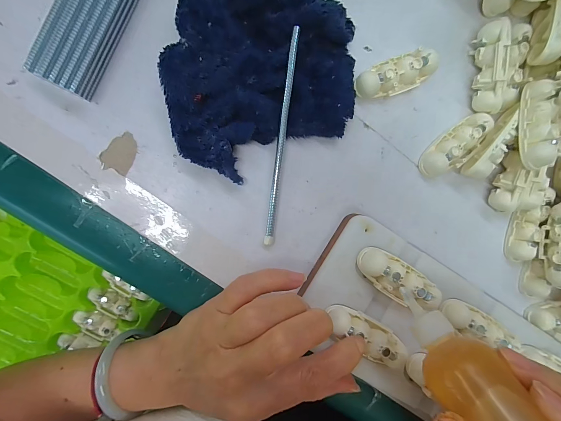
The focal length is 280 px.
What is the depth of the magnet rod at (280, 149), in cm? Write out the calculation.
Edges: (296, 24), (268, 246)
Real size ≈ 15.2 cm
Apparent size = √((296 − 268)² + (246 − 24)²) = 224 px
Depth = focal length × real size / apparent size = 280 × 15.2 / 224 = 19.0 cm
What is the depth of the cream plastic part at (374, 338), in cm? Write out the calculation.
Edges: (325, 309), (406, 361)
Real size ≈ 6.4 cm
Apparent size = √((406 − 325)² + (361 − 309)²) = 96 px
Depth = focal length × real size / apparent size = 280 × 6.4 / 96 = 18.7 cm
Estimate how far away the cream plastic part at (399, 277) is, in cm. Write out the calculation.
Edges: (358, 254), (438, 306)
Real size ≈ 6.5 cm
Apparent size = √((438 − 358)² + (306 − 254)²) = 95 px
Depth = focal length × real size / apparent size = 280 × 6.5 / 95 = 19.2 cm
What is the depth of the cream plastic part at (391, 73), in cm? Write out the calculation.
Edges: (355, 91), (438, 60)
Real size ≈ 6.4 cm
Apparent size = √((438 − 355)² + (91 − 60)²) = 89 px
Depth = focal length × real size / apparent size = 280 × 6.4 / 89 = 20.1 cm
